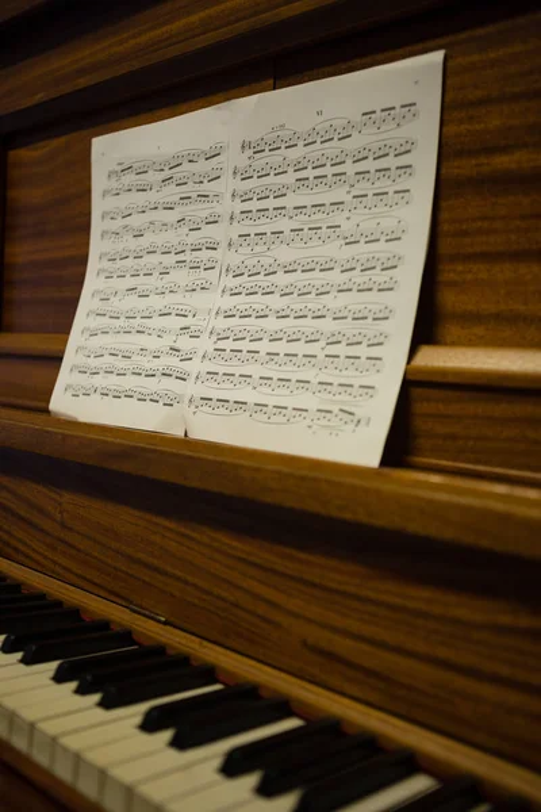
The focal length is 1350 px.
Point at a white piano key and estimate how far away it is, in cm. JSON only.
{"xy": [169, 762], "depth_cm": 75.6}
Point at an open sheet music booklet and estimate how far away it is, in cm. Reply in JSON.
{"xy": [261, 267], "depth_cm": 96.1}
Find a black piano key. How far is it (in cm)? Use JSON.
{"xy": [279, 747], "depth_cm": 77.4}
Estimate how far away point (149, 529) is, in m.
0.99
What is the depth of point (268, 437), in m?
0.91
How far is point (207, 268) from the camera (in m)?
1.01
